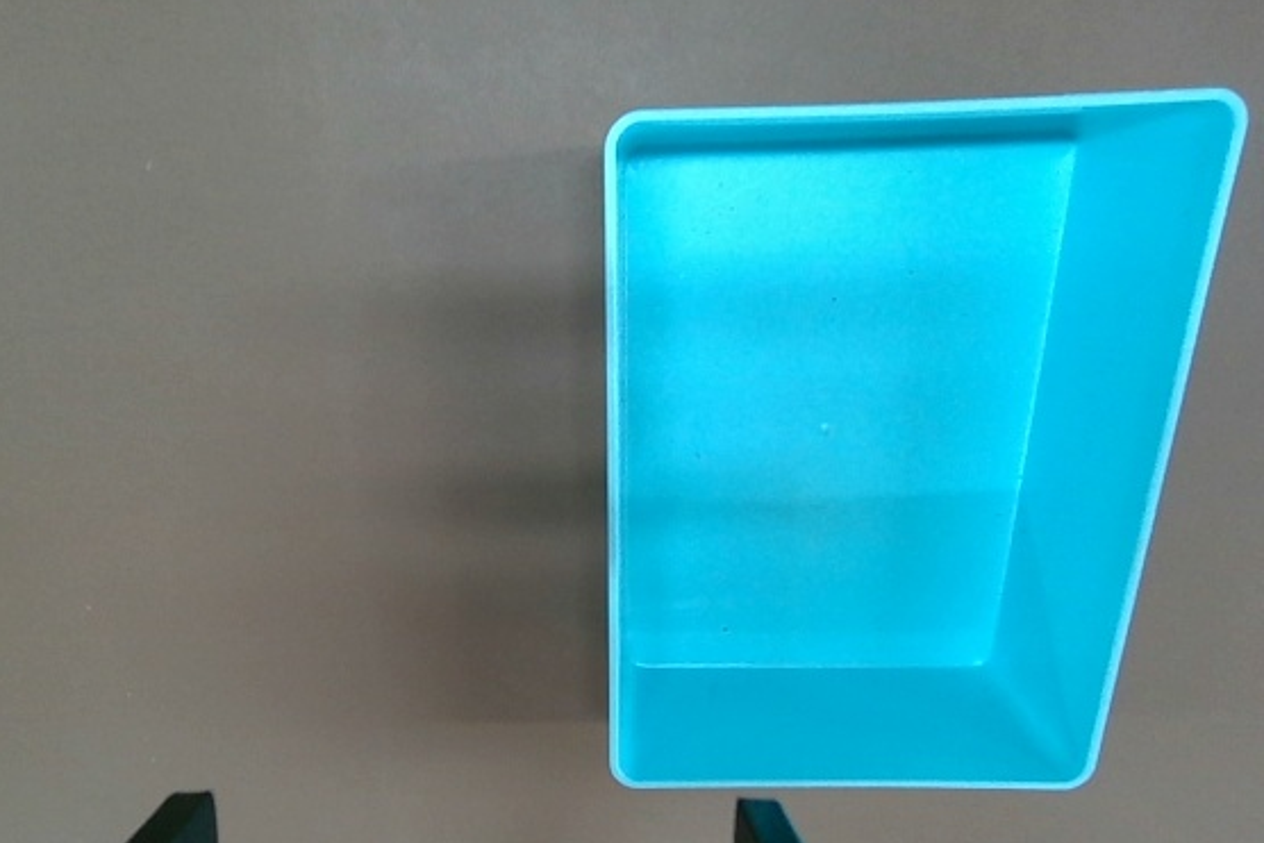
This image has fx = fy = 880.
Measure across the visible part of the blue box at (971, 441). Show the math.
Actual size ≈ 25.6 cm
Opposite edges: (610, 445), (1170, 439)
Size in pixels = √((1170 - 610)² + (445 - 439)²) = 560 px
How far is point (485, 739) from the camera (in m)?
0.569
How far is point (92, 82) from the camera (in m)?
0.443
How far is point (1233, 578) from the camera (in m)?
0.502
